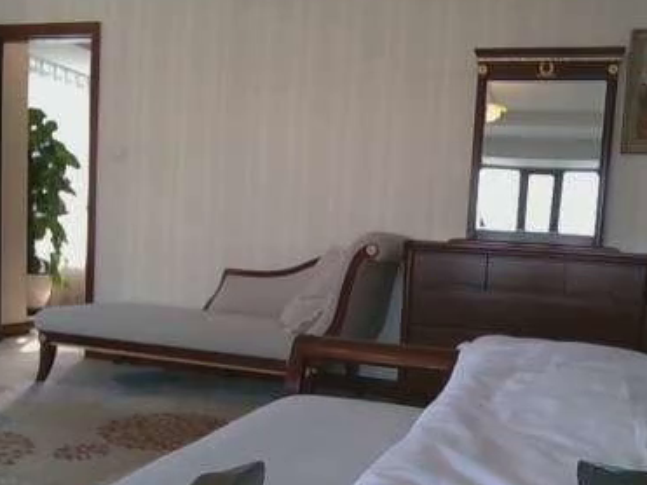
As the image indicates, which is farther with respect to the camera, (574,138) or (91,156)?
(91,156)

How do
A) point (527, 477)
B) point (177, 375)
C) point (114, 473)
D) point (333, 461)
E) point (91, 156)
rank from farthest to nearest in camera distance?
point (91, 156), point (177, 375), point (114, 473), point (333, 461), point (527, 477)

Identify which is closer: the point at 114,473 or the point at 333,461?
the point at 333,461

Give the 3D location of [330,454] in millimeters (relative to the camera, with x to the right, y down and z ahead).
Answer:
(13, 404, 1279)

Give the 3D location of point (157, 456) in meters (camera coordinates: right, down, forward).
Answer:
(-0.617, 0.799, 2.549)

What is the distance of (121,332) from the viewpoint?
353.7cm

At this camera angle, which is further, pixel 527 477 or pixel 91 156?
pixel 91 156

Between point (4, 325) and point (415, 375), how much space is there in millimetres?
3026

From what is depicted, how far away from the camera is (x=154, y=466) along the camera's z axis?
1185 millimetres

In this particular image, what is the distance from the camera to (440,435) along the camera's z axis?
0.822m

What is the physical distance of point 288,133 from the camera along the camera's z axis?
401.1 centimetres

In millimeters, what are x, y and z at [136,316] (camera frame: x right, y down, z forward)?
(-950, 387, 3589)

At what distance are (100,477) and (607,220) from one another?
261.5 cm

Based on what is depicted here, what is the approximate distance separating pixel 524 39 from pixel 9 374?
10.698 feet

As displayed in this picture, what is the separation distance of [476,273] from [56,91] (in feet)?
10.170

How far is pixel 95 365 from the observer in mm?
4128

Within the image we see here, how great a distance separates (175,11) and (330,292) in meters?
2.080

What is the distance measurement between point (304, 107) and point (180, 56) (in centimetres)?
83.9

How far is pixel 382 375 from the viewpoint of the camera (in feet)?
12.181

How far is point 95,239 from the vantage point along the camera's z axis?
4429 mm

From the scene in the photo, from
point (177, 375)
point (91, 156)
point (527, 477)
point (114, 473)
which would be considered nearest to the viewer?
point (527, 477)

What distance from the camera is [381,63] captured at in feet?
12.580

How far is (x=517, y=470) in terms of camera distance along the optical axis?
70.4 cm
